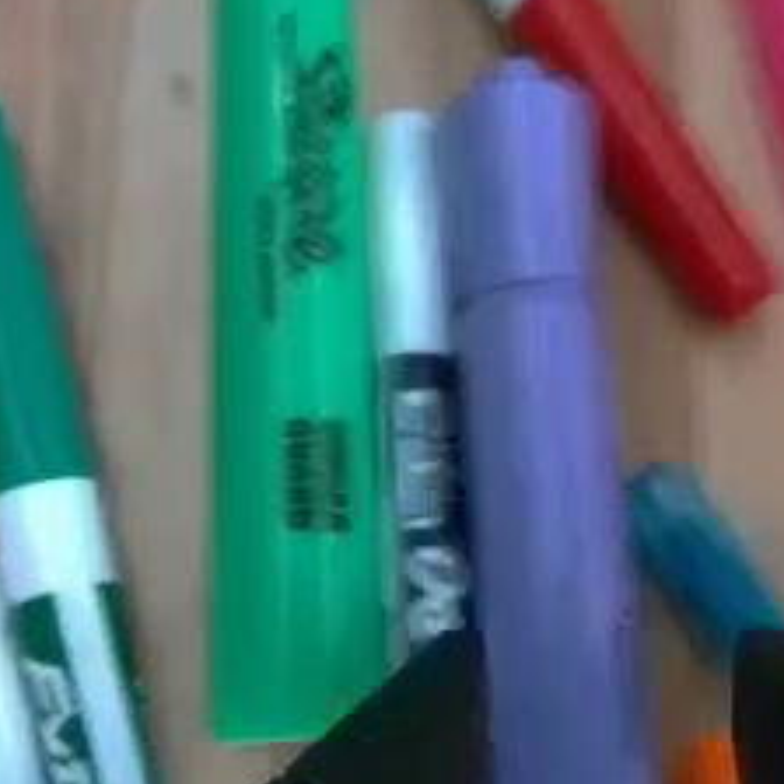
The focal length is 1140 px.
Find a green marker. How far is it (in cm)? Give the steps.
Pixel: (278, 302)
Endpoints: (211, 295), (369, 295)
Size in pixels = 369 - 211 = 158 px
Physical size ≈ 1.7 cm
Distance = focal length × physical size / size in pixels = 1140 × 1.7 / 158 = 12.3 cm
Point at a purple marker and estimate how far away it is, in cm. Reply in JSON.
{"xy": [547, 439], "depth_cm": 12.4}
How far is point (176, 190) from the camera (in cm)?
13.4
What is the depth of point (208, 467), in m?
0.129
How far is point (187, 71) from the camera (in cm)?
13.7
